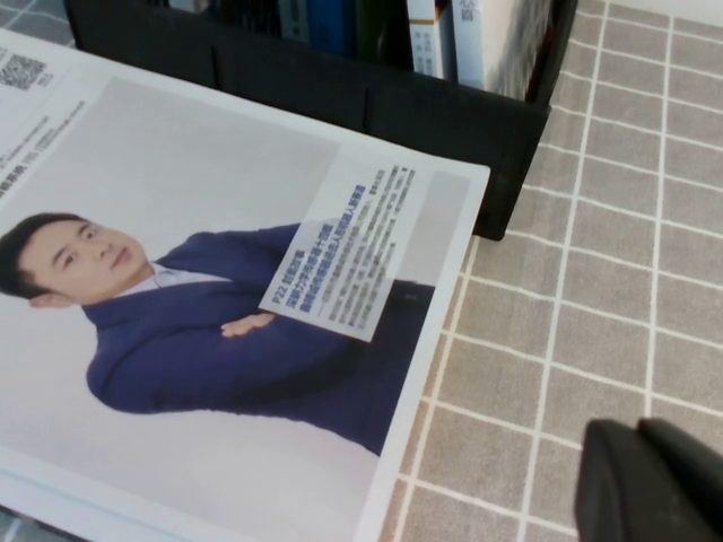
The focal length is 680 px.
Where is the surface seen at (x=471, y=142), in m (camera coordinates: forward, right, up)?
(0.331, 0.054, 0.069)

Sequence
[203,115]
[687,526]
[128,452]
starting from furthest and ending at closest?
[203,115]
[128,452]
[687,526]

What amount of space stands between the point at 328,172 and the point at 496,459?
155mm

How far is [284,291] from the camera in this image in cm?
29.4

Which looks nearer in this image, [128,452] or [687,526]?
[687,526]

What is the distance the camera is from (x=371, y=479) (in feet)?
0.833

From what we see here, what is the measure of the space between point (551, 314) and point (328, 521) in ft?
0.562

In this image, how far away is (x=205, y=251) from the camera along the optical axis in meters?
0.303

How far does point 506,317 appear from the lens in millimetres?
352

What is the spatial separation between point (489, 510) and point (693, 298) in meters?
0.170

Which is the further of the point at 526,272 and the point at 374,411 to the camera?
the point at 526,272

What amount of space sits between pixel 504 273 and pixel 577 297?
1.57 inches

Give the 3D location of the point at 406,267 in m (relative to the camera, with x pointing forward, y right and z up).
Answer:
(0.309, 0.021, 0.009)

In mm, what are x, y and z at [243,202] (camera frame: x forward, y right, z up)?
(319, -54, 39)

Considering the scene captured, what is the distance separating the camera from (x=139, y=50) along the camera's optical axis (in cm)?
35.6

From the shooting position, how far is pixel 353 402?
0.885ft

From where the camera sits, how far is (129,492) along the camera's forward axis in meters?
0.242

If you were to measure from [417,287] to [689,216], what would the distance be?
201 mm

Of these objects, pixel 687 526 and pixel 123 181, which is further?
pixel 123 181

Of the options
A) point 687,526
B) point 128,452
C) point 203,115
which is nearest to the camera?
point 687,526

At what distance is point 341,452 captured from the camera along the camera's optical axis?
25.8cm

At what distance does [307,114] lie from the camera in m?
0.352

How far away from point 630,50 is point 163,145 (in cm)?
34.8
